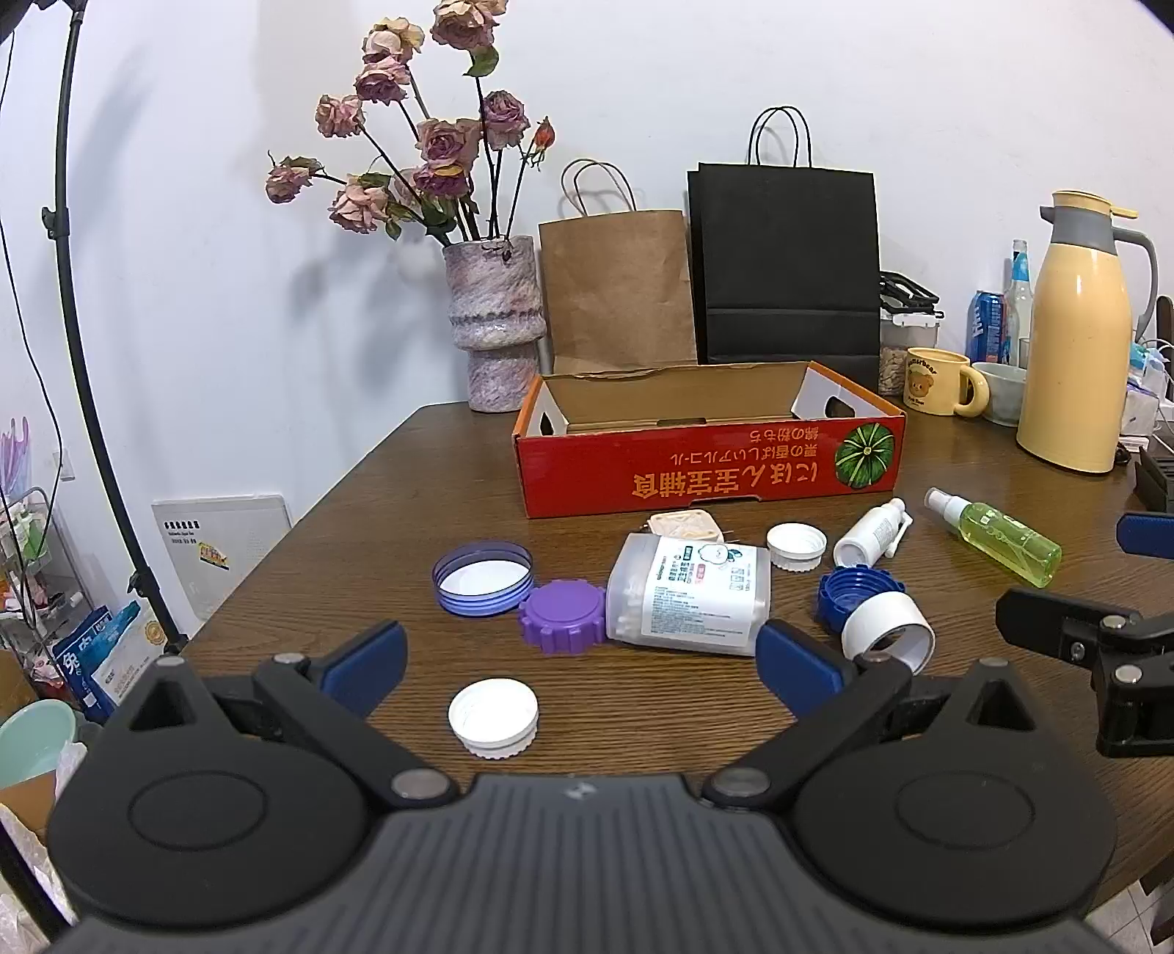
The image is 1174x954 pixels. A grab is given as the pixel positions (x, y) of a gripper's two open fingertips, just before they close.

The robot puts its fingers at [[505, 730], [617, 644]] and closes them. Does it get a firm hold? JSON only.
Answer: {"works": false, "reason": "finger_hits_object"}

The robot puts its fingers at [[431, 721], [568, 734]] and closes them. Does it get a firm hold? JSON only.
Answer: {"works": true}

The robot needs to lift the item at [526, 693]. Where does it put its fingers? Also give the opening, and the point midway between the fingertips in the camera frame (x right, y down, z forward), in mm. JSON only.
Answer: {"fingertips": [[433, 740], [560, 710]], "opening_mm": 63, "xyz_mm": [-40, 111, 239]}

